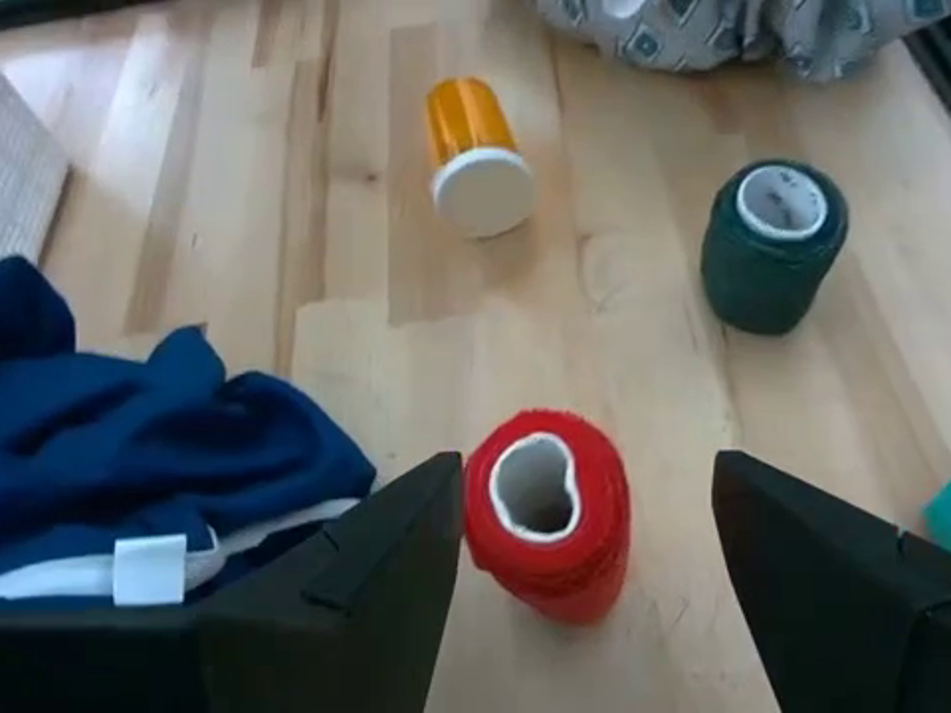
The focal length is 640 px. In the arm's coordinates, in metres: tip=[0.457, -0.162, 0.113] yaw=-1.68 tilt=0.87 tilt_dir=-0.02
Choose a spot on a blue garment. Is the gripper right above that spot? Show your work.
Blue garment: at (84, 476)
Where the gripper would land: (597, 513)
Gap right in the image ≈ -0.135 m
Gap up in the image ≈ 0.020 m
Image right, in the arm's axes = (cos(yaw), sin(yaw)) = (cos(-1.68), sin(-1.68)) = (-0.109, -0.994)
Image up, in the arm's axes = (-sin(yaw), cos(yaw)) = (0.994, -0.109)
Move = gap right × image right + gap up × image up = -0.135 × (-0.109, -0.994) + 0.020 × (0.994, -0.109) = (0.035, 0.132) m
Goal = tip + move = (0.457, -0.162) + (0.035, 0.132) = (0.492, -0.030) m
Distance to move = √(0.035² + 0.132²) = 0.137 m
Lined up (within 0.02 m)? 0.137 ≥ 0.02, so no
